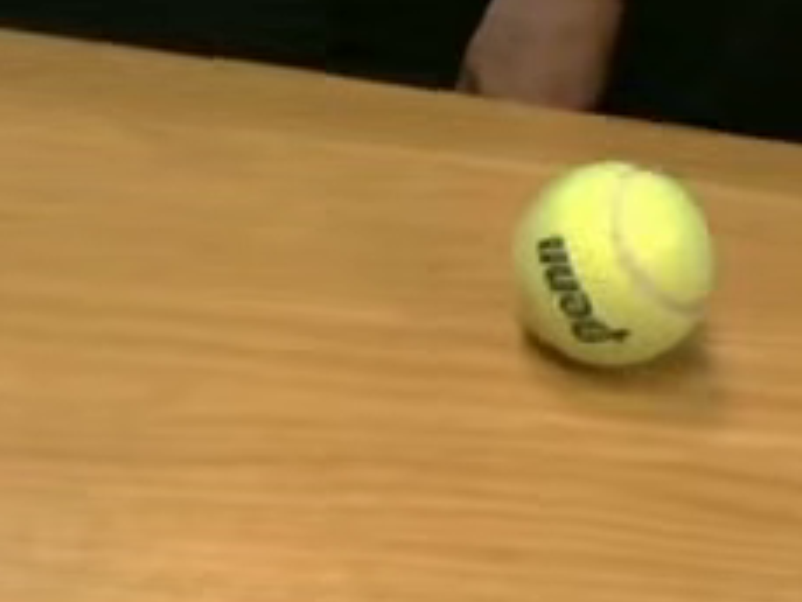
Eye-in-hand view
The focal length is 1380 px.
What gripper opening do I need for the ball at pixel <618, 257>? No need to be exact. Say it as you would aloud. Six centimetres
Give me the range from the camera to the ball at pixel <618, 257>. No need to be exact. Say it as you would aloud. Forty-one centimetres
